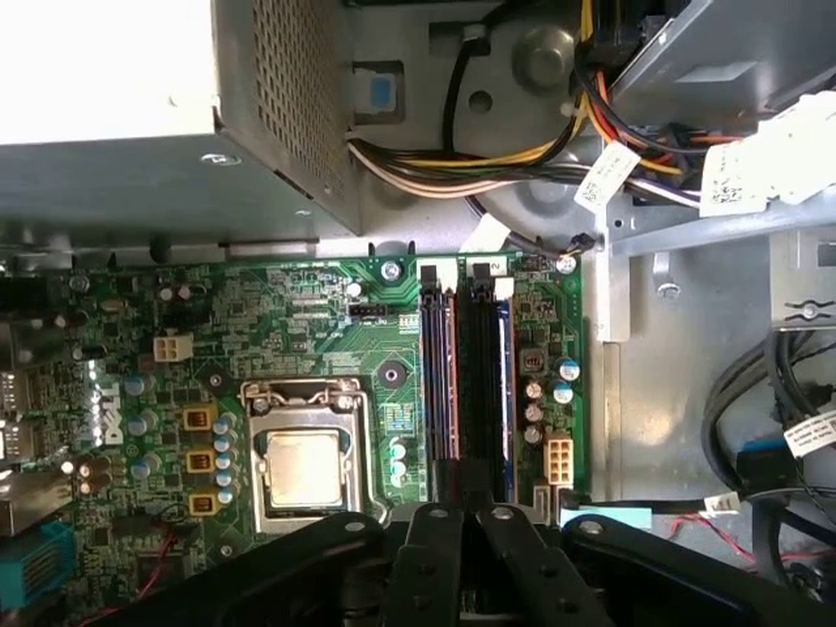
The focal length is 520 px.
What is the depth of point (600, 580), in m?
0.10
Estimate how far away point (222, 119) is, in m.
0.07
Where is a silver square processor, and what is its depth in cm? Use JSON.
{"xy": [303, 457], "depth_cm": 21.5}
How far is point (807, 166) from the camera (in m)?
0.10
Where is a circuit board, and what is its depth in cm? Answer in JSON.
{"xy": [154, 388], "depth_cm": 22.0}
